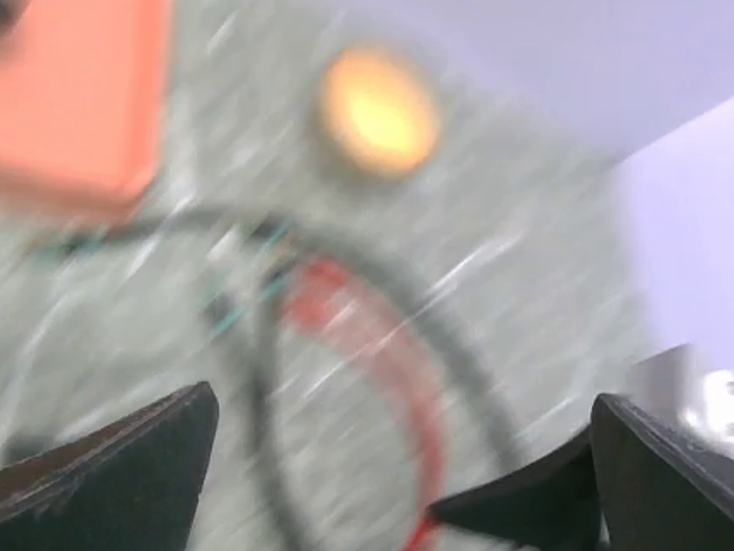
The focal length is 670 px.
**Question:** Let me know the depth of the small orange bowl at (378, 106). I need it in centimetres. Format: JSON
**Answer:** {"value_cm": 61.1}

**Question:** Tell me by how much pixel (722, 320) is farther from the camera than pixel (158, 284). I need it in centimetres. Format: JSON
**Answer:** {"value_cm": 35.3}

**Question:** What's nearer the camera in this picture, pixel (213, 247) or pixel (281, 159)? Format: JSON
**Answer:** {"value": "pixel (213, 247)"}

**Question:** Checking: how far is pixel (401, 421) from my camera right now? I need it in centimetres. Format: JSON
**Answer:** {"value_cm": 54.9}

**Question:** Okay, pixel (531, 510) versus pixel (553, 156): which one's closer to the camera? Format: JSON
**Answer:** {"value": "pixel (531, 510)"}

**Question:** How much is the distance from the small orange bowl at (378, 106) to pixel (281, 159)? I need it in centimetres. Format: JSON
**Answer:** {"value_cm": 10.3}

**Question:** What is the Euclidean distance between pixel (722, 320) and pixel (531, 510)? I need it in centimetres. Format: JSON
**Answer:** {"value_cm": 63.6}

